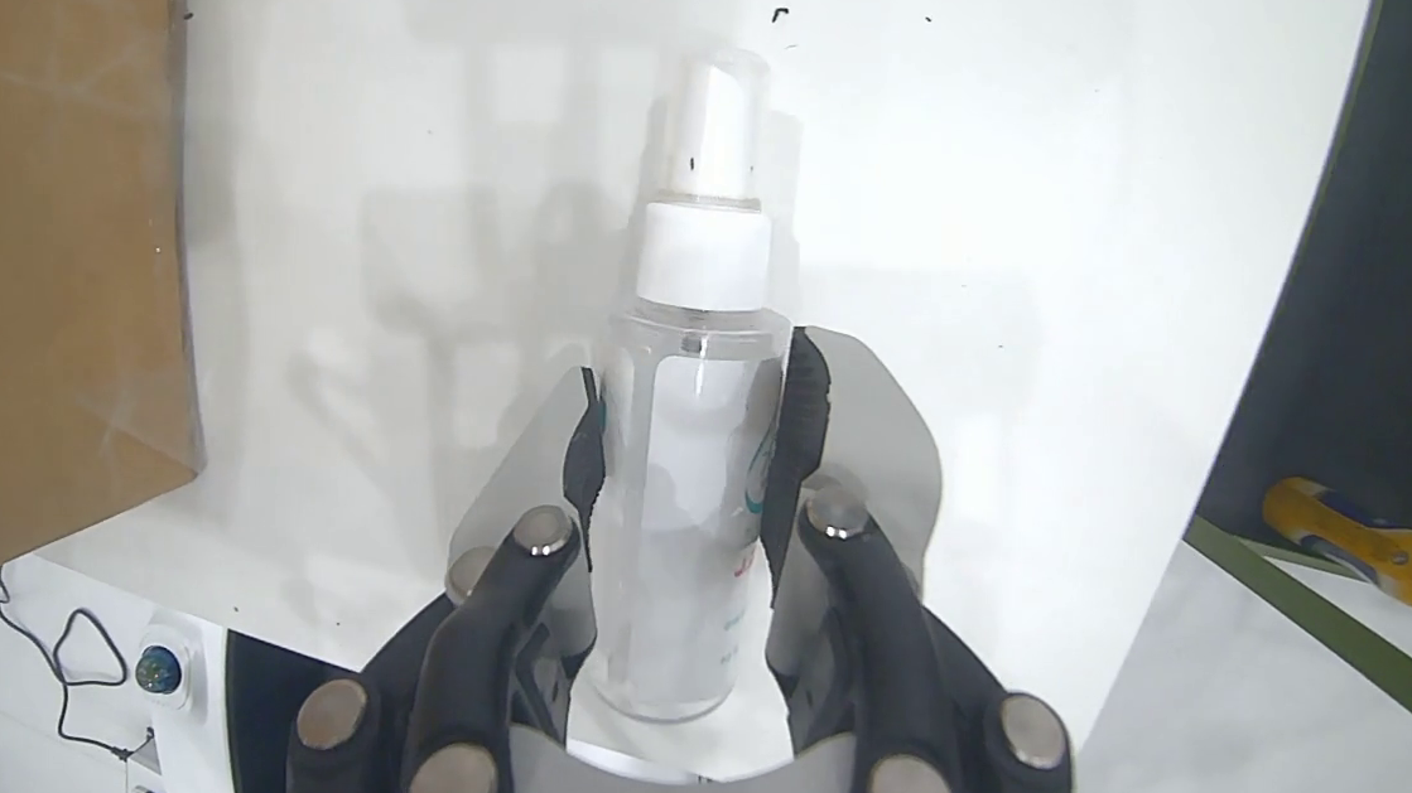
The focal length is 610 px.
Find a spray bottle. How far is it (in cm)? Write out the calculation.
Location: (694, 357)
Endpoints: (601, 371), (777, 398)
Span in the image = sqrt((777 - 601)**2 + (398 - 371)**2) = 178 px
Actual span ~ 3.3 cm
Distance from the camera = focal length * actual span / span in the image = 610 * 3.3 / 178 = 11.3 cm
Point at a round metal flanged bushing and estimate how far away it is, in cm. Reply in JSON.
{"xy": [329, 717], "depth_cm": 6.8}
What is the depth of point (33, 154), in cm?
13.6
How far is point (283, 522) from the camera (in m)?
0.190
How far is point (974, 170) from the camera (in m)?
0.137
